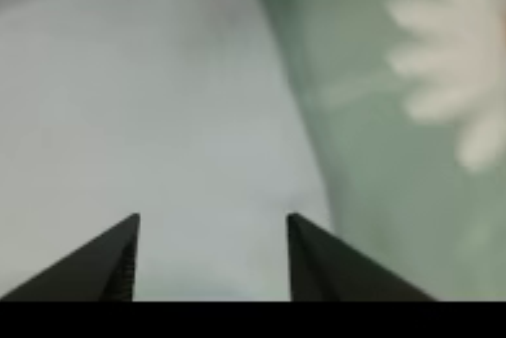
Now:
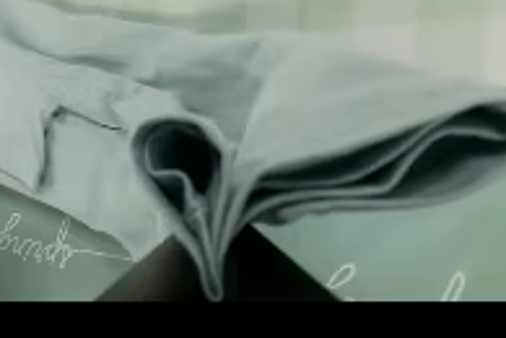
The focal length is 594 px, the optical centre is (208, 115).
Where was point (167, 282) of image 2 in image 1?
on the gripper
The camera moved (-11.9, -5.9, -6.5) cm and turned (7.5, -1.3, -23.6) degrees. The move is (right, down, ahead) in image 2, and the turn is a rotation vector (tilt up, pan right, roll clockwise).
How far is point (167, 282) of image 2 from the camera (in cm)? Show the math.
Match in image 1: it moves with the camera, so can't triangulate
Depth ~ 14.0 cm
